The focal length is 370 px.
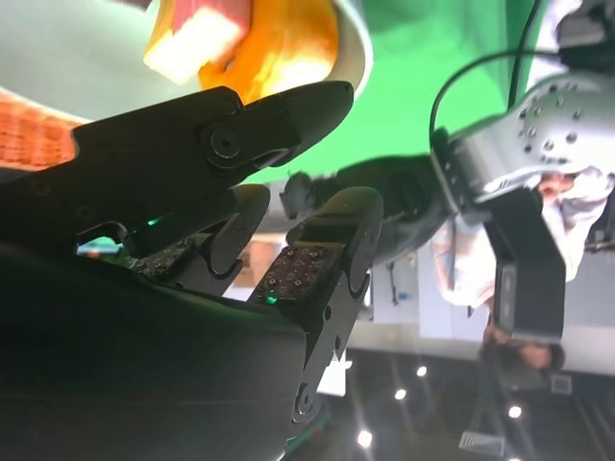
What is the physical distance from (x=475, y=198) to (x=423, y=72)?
166mm

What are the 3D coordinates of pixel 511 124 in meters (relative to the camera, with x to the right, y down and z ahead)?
(0.120, -0.064, 0.224)

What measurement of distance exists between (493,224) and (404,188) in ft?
0.21

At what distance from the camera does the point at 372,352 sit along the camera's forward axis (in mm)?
4115

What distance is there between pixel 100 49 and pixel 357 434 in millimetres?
3985

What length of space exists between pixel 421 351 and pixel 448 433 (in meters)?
0.82

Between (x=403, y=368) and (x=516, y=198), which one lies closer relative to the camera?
(x=516, y=198)

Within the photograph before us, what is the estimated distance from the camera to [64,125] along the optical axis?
39.2cm

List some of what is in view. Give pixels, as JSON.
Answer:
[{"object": "bread", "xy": [283, 43]}]

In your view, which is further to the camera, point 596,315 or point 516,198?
point 596,315

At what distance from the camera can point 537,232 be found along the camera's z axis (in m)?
0.24

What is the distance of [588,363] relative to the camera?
10.296 feet

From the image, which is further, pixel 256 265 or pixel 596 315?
pixel 596 315

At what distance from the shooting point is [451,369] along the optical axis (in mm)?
4139

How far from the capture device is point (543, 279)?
0.24 metres

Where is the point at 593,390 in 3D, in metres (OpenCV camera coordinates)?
(2.423, 1.388, 3.187)

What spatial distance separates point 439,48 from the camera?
319 millimetres

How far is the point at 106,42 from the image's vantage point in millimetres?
235
